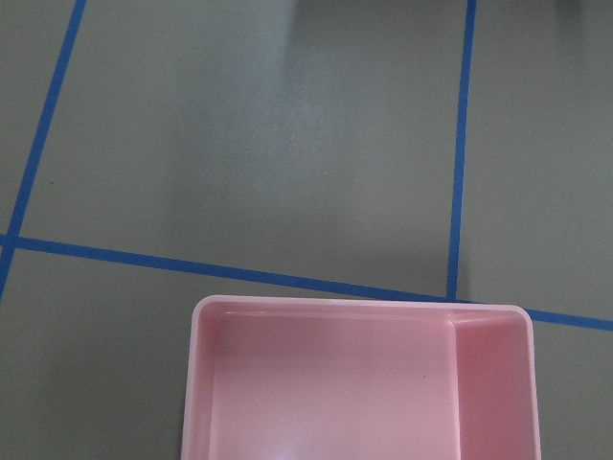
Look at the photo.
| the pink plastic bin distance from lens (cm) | 39.1 |
